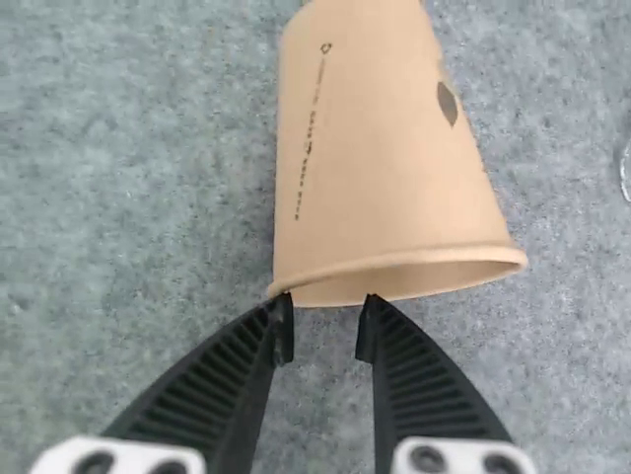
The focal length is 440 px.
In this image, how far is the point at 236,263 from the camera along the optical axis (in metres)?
0.17

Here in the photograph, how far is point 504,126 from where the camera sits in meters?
0.21

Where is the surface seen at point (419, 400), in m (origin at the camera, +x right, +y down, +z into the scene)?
(0.020, 0.034, 0.092)

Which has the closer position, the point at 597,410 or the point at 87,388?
the point at 87,388

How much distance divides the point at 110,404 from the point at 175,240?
2.34 inches

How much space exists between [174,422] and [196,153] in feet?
0.37

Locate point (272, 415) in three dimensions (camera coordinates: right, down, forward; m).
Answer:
(-0.019, 0.064, 0.160)

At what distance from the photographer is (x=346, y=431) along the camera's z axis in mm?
164

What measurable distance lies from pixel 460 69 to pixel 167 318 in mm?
167

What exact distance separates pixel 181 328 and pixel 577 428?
0.533ft

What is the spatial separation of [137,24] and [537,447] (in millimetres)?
232

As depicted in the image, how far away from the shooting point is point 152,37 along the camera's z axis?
17.9 cm

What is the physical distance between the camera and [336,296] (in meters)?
0.16

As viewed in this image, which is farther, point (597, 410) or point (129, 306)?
point (597, 410)

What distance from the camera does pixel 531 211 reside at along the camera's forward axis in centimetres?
19.9

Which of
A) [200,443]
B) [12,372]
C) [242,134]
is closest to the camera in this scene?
[200,443]

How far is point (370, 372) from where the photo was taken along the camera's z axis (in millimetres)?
169

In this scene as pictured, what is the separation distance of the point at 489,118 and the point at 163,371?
17.4 cm

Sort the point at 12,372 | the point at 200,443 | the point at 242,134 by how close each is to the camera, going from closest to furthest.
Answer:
the point at 200,443 < the point at 12,372 < the point at 242,134

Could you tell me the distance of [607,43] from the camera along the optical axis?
0.23 meters

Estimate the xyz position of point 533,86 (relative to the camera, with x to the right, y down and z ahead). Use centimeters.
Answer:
(10.0, -7.2, 21.4)

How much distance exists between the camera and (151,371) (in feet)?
0.51

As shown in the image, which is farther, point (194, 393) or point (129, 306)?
point (129, 306)
